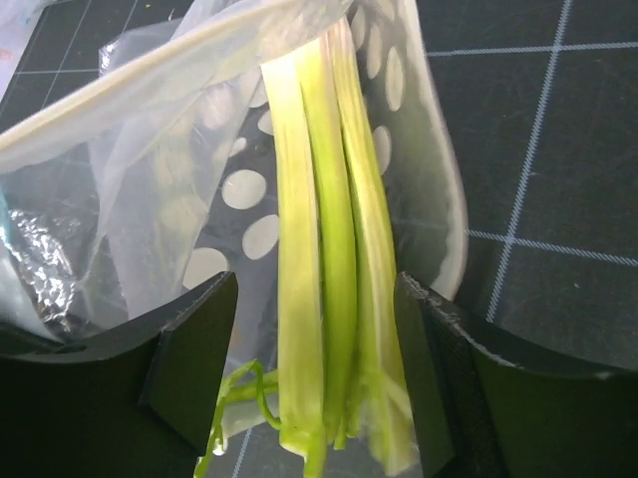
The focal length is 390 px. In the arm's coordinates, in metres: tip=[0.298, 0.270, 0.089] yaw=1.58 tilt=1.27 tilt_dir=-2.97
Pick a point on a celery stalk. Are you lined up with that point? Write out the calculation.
Celery stalk: at (300, 348)
Going straight down, the gripper lands at: (328, 292)
Error right in the image ≈ -0.008 m
Error up in the image ≈ -0.023 m
Image right, in the arm's axes = (cos(yaw), sin(yaw)) = (cos(1.58), sin(1.58)) = (-0.009, 1.000)
Image up, in the arm's axes = (-sin(yaw), cos(yaw)) = (-1.000, -0.009)
Move = error right × image right + error up × image up = -0.008 × (-0.009, 1.000) + (-0.023) × (-1.000, -0.009) = (0.023, -0.008) m
New position = tip + move = (0.298, 0.270) + (0.023, -0.008) = (0.321, 0.262) m
Length of the move = √(0.023² + (-0.008)²) = 0.024 m
Lined up (within 0.02 m)? 0.024 ≥ 0.02, so no
